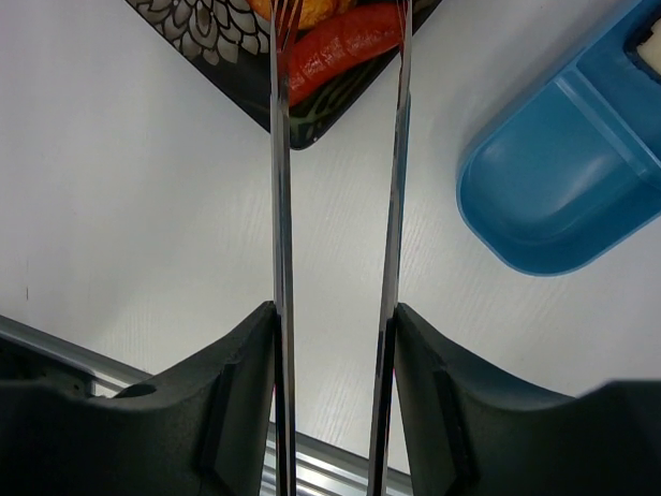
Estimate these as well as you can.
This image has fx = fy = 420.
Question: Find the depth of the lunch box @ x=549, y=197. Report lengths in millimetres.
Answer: 279 mm

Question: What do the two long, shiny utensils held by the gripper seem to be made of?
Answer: Metal

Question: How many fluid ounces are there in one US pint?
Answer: 16 fluid ounces

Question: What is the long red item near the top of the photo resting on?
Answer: The long red item is resting on a dark plate or tray with a floral pattern.

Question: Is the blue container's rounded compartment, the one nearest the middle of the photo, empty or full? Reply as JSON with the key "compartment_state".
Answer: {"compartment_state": "empty"}

